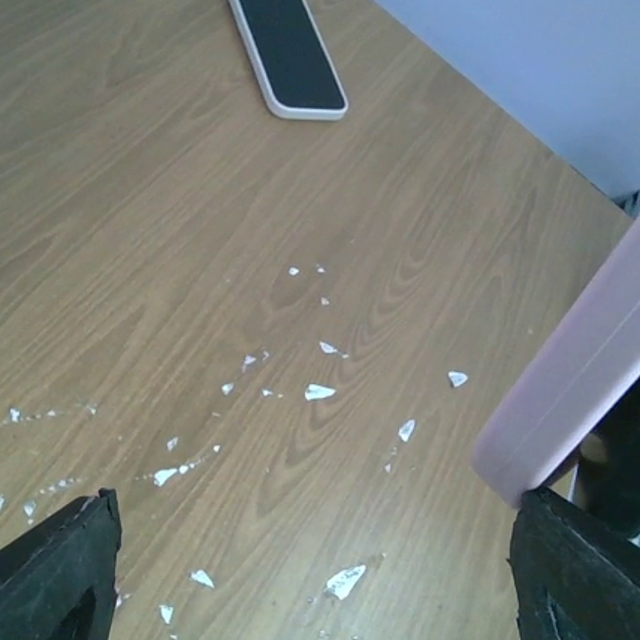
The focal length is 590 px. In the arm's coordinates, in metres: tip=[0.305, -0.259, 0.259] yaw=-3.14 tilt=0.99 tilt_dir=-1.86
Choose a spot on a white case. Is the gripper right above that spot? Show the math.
White case: pixel (299, 114)
Spot straight below the gripper: (119, 593)
Gap right in the image ≈ 0.096 m
Gap up in the image ≈ 0.361 m
Image right, in the arm's axes = (cos(yaw), sin(yaw)) = (cos(-3.14), sin(-3.14)) = (-1.000, -0.002)
Image up, in the arm's axes = (-sin(yaw), cos(yaw)) = (0.002, -1.000)
Move = gap right * image right + gap up * image up = 0.096 * (-1.000, -0.002) + 0.361 * (0.002, -1.000) = (-0.095, -0.361) m
Target = tip + move = (0.305, -0.259) + (-0.095, -0.361) = (0.210, -0.620) m
Length of the move = sqrt((-0.095)^2 + (-0.361)^2) = 0.373 m
Lined up (within 0.02 m)? 0.373 >= 0.02, so no
